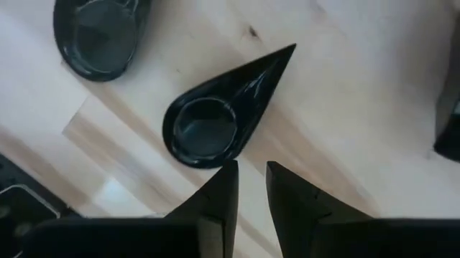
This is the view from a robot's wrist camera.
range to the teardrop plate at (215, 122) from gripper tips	3.9 centimetres
